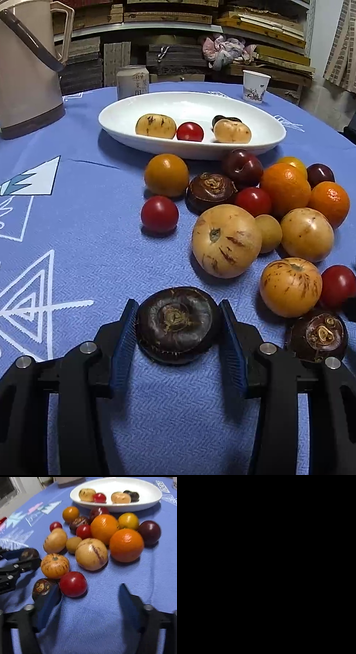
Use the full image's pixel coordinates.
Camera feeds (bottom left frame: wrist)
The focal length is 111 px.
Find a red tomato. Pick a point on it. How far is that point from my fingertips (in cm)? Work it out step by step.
Where the fingertips would meet: at (89, 588), depth ≈ 12.9 cm
Red tomato: at (73, 584), depth ≈ 12.0 cm
Ahead = object depth - fingertip depth = 12.0 - 12.9 = -0.9 cm
Right of the fingertips ≈ -1.7 cm
Down from the fingertips ≈ -0.7 cm
Straight-line distance = sqrt(ahead^2 + right^2 + down^2) = sqrt((-0.9)^2 + (-1.7)^2 + (-0.7)^2) = 2.0 cm
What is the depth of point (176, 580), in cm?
11.4
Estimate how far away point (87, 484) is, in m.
0.328
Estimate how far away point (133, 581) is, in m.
0.131
